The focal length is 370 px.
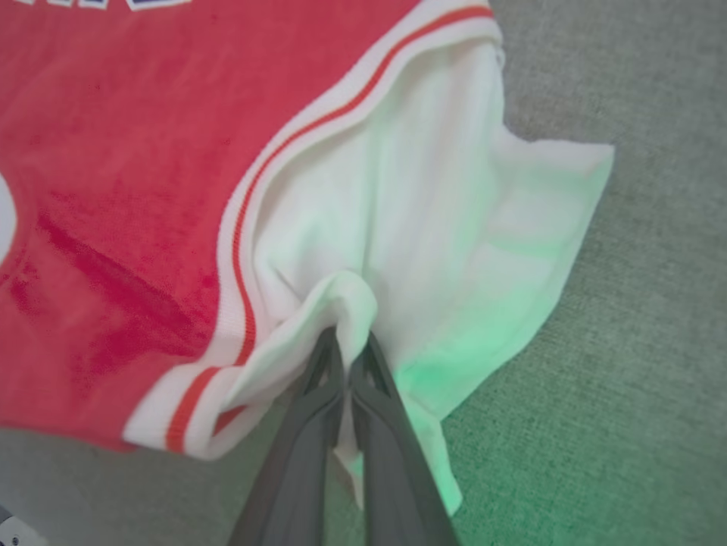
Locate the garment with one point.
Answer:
(85, 189)

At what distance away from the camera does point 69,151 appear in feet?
0.396

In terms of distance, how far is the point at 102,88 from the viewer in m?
0.123

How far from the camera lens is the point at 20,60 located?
0.420 feet

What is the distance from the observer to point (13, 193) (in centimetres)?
11.9

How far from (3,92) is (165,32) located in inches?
2.73

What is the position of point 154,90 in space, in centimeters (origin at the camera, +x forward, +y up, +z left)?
(12.0, 6.2, 7.1)

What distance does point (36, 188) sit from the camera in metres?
0.118

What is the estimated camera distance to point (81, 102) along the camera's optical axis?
123 millimetres

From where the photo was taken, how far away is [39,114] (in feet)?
0.407

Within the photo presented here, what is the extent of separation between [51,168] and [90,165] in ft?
0.053

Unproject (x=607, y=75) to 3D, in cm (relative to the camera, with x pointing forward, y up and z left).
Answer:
(10.5, 5.5, -6.8)

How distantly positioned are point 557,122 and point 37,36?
185mm

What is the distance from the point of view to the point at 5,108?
12.6cm

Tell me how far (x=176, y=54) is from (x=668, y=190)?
6.04 inches
